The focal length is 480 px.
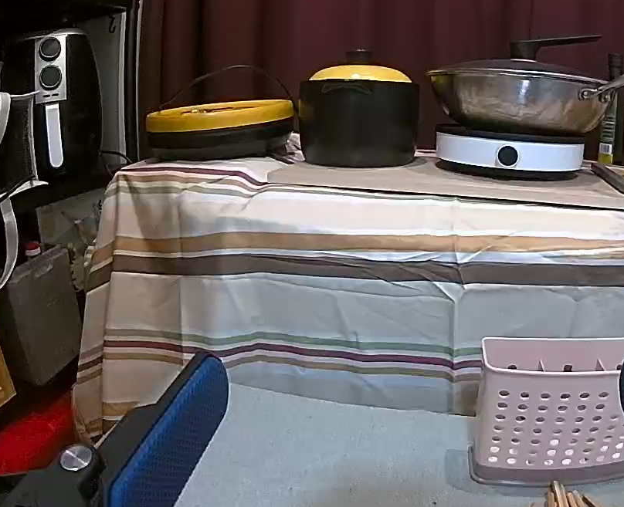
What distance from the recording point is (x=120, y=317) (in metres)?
0.788

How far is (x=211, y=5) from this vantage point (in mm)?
1079

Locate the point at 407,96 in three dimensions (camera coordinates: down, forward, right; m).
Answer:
(-0.266, 0.764, 0.155)

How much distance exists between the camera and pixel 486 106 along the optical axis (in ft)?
2.092

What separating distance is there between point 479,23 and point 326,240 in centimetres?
70.1

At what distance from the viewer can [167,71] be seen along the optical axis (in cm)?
113.7

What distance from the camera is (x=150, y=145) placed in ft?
2.788

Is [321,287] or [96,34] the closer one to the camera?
[321,287]

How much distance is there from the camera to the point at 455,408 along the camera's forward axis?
64.2 centimetres

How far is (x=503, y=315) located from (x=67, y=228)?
881mm

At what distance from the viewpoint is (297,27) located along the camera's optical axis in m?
1.050

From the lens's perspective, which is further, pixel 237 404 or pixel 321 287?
pixel 321 287

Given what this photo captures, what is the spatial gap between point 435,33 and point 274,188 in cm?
58.1

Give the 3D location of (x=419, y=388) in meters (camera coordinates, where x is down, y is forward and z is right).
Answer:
(0.195, 0.654, 0.148)

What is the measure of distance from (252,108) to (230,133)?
0.056 metres

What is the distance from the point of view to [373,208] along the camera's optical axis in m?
0.644

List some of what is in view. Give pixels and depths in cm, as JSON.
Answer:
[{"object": "yellow-lidded black pot", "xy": [359, 118], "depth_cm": 75.0}, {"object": "pale pink perforated utensil basket", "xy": [560, 415], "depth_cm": 37.7}, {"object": "white hob", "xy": [509, 154], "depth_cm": 62.6}, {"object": "striped-cloth table", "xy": [471, 265], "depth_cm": 57.4}]
